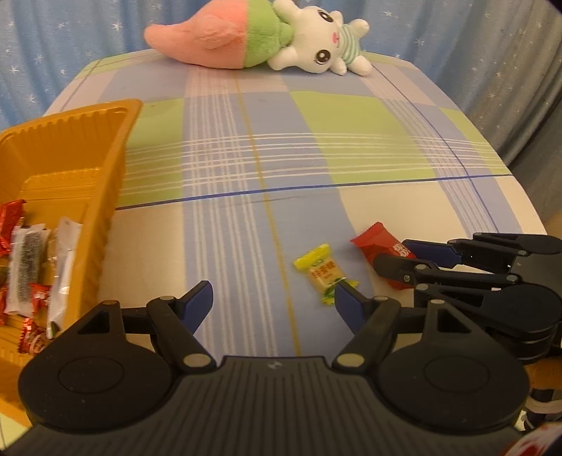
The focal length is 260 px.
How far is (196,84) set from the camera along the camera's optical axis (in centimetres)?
33.8

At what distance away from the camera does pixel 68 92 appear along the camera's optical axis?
1.083ft

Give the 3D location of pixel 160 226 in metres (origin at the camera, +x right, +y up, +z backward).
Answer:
(-0.098, -0.003, -0.213)

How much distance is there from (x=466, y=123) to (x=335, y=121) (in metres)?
0.312

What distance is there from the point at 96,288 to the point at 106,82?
15.10 inches

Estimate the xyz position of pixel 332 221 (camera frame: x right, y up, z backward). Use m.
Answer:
(0.053, 0.001, -0.233)

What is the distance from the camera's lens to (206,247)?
0.207m

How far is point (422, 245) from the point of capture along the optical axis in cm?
18.5

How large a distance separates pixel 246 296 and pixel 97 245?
120 millimetres

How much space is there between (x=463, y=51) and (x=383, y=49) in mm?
341

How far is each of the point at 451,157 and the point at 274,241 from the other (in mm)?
299

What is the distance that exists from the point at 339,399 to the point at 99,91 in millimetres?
492

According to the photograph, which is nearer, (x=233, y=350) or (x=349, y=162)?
(x=233, y=350)

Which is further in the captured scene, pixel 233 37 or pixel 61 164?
pixel 233 37

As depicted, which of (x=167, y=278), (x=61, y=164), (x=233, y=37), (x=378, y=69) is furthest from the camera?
(x=378, y=69)

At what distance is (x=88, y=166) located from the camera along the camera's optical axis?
0.227 meters

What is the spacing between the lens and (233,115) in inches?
11.79

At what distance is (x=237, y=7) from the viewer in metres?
0.273

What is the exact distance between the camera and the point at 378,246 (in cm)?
19.7

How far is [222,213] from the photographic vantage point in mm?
226

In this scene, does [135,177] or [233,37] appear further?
[233,37]

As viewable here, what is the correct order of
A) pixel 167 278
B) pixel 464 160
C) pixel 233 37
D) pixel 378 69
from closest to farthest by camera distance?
1. pixel 167 278
2. pixel 233 37
3. pixel 464 160
4. pixel 378 69

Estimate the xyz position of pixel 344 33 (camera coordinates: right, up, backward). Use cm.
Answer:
(12.1, 32.1, -34.9)
